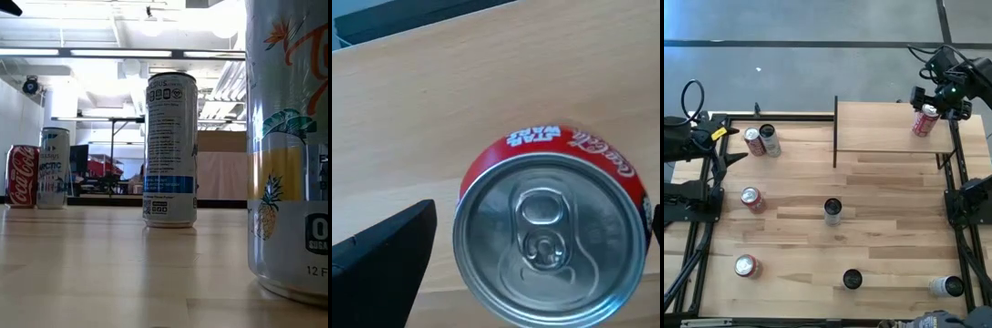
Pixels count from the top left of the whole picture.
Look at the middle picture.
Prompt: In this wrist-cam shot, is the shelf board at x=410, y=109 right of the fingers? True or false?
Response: False.

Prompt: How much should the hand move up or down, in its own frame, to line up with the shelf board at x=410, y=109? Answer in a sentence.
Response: From the hand camera's perspective, the shelf board at x=410, y=109 is offset from the gripper centerline by 1.8 cm up.

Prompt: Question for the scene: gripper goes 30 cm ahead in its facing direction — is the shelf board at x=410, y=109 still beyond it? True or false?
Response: False.

